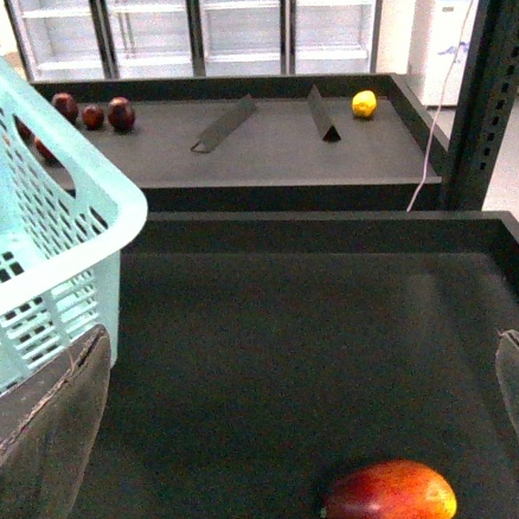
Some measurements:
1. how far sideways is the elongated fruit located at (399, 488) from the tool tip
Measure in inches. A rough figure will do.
Right: 4 inches
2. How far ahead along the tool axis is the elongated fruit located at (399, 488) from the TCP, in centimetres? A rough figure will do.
Around 18 centimetres
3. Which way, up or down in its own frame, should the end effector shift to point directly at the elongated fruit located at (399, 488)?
Down
